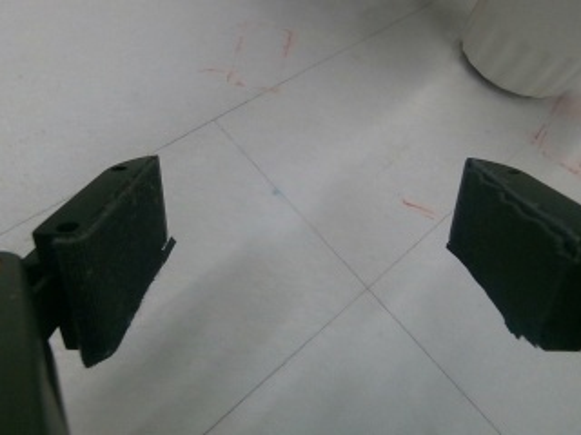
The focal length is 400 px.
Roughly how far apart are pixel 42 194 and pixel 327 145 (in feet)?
0.363

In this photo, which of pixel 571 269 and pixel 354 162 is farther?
pixel 354 162

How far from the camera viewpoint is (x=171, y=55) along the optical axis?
17.8 cm

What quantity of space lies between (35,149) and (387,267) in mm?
139

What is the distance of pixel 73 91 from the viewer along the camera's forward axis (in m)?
0.161

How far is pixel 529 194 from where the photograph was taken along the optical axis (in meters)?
0.082

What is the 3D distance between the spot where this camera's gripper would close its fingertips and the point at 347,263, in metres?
0.046

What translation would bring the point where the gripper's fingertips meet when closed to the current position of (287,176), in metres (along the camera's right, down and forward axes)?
(-0.004, -0.012, 0.050)

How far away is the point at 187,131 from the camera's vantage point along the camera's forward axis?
0.526 ft

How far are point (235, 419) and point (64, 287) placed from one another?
7.1cm

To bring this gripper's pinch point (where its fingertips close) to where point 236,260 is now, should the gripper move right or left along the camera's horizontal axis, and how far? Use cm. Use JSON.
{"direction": "left", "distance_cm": 2.2}

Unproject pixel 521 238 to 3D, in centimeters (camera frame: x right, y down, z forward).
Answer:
(4.7, 0.4, 8.0)

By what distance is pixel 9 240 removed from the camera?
0.426ft

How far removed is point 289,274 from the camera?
0.139m

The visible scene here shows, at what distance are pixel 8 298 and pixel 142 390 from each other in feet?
0.225

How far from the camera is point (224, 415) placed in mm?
116

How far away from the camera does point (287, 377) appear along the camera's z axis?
124 millimetres

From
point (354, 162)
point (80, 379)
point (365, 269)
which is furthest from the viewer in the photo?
point (354, 162)

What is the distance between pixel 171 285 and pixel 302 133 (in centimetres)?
8.3

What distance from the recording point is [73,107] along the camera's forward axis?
0.516ft

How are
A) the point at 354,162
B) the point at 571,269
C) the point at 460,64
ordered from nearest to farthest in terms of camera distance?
1. the point at 571,269
2. the point at 354,162
3. the point at 460,64

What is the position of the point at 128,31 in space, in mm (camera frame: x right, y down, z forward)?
(-75, -86, 181)

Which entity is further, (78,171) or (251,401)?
(78,171)

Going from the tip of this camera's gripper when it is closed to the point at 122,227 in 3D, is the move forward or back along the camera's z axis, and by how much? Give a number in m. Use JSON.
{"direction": "back", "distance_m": 0.027}

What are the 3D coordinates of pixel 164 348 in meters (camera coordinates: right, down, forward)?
(-0.039, 0.041, 0.122)

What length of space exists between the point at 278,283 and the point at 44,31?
6.10 inches

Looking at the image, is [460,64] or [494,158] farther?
[460,64]
